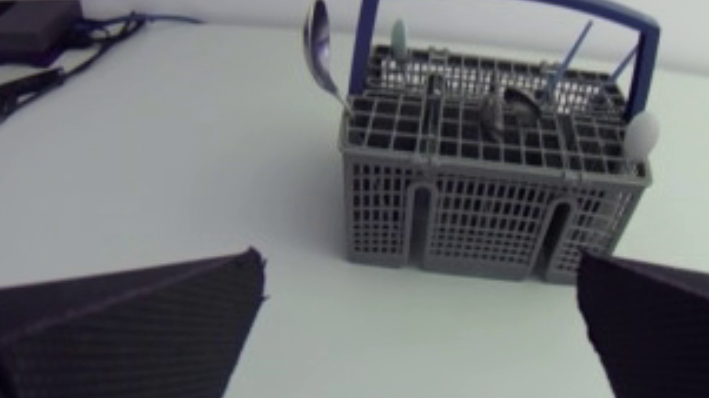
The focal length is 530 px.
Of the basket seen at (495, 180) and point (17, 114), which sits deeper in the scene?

point (17, 114)

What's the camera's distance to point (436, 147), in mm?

351

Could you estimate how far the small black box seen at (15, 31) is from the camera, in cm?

62.5

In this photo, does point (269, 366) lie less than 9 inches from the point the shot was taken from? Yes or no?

no

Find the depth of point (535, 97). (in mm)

388

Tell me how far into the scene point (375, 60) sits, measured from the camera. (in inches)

16.6

